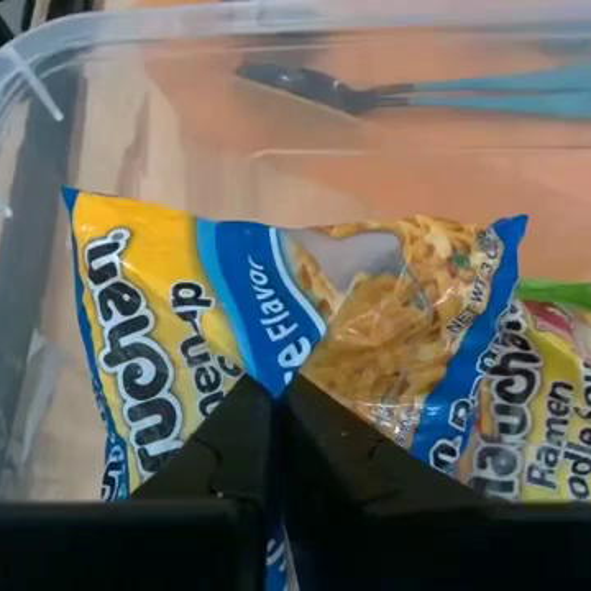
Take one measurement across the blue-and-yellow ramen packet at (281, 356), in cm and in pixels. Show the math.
Actual size ≈ 8.8 cm
Edge pixels: (86, 344), (476, 368)
Apparent size = √((476 - 86)² + (368 - 344)²) = 391 px
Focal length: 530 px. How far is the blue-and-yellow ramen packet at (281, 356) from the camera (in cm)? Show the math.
Distance = focal length · actual size / apparent size = 530 · 8.8 / 391 = 11.9 cm
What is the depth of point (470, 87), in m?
0.277
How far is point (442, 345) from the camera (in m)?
0.121
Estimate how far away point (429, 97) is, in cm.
27.9
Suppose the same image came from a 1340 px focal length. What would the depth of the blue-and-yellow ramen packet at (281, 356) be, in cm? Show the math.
Distance = focal length · actual size / apparent size = 1340 · 8.8 / 391 = 30.2 cm
